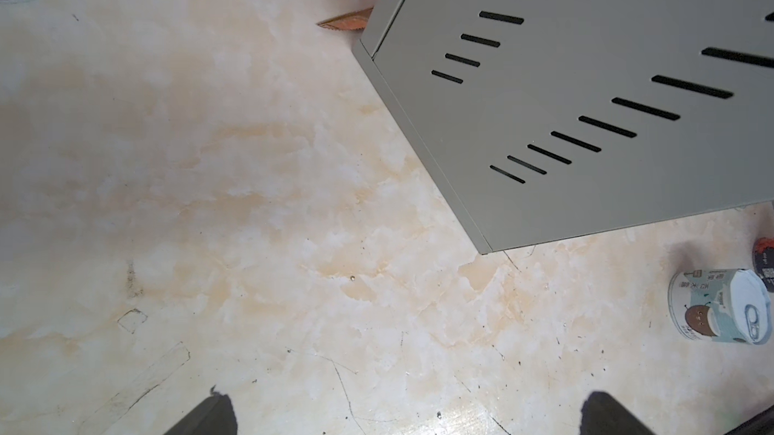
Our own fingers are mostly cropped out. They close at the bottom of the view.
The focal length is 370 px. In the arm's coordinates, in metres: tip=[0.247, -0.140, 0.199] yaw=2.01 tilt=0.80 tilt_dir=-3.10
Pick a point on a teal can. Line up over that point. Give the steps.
Teal can: at (718, 299)
Where the gripper would land: (304, 350)
Error right in the image ≈ 0.415 m
Error up in the image ≈ 0.032 m
Image right, in the arm's axes = (cos(yaw), sin(yaw)) = (cos(2.01), sin(2.01)) = (-0.425, 0.905)
Image up, in the arm's axes = (-sin(yaw), cos(yaw)) = (-0.905, -0.425)
Move = error right × image right + error up × image up = 0.415 × (-0.425, 0.905) + 0.032 × (-0.905, -0.425) = (-0.205, 0.362) m
Goal = tip + move = (0.247, -0.140) + (-0.205, 0.362) = (0.042, 0.222) m
Distance to move = √((-0.205)² + 0.362²) = 0.416 m
Lined up before moving (within 0.02 m)? 0.416 ≥ 0.02, so no
